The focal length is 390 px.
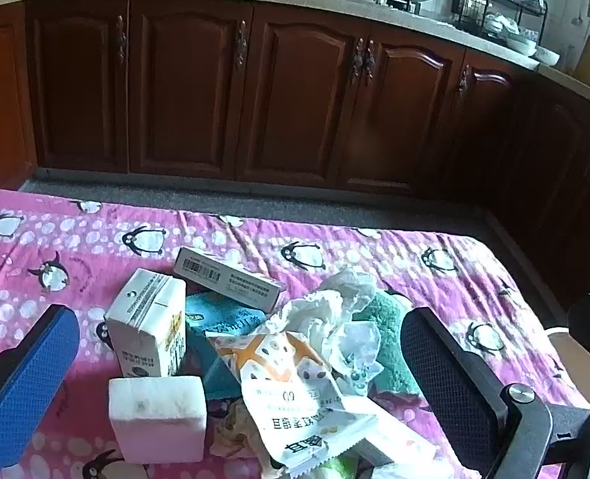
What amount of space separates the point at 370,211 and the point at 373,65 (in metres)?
0.594

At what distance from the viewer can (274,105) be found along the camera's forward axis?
126.5 cm

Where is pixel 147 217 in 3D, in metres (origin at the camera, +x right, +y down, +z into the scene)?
(-0.183, -0.026, 0.458)

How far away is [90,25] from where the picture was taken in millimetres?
964

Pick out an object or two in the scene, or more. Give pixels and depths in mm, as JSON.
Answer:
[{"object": "snack wrapper", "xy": [295, 398], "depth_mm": 248}, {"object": "teal cloth", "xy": [388, 348], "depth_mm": 327}, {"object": "flat box", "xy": [227, 277], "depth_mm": 349}, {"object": "white milk carton", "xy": [149, 332], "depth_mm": 198}]

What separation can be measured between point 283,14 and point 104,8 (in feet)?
1.890

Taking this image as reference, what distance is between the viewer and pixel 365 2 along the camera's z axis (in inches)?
42.55

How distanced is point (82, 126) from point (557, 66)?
2.257 meters

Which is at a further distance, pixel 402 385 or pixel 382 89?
pixel 382 89

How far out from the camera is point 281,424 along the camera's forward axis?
22.2 centimetres

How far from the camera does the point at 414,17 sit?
112.7 cm

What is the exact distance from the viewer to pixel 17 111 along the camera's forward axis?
3.229 feet

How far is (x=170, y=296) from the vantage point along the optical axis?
0.222 meters

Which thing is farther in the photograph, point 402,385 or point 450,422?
point 402,385

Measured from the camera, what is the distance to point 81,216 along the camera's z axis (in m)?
0.430

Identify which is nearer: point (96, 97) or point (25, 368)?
point (25, 368)

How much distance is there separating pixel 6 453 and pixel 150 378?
0.157 meters

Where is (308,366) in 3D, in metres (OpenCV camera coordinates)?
(0.012, 0.093, 0.273)
